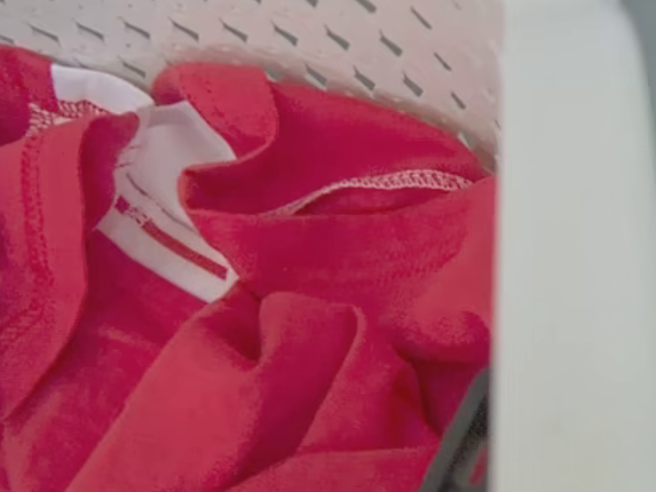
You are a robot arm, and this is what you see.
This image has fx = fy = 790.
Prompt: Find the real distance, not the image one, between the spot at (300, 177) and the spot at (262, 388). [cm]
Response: I'd say 5.1 cm.

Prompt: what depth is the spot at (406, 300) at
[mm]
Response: Around 172 mm.

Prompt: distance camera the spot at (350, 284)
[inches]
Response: Estimated at 7.0 in.

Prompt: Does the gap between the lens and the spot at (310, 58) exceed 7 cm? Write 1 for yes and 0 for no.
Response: 1

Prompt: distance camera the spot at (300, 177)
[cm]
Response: The camera is 18.8 cm from the spot at (300, 177).

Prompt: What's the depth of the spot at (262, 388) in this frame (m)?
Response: Approximately 0.163 m.

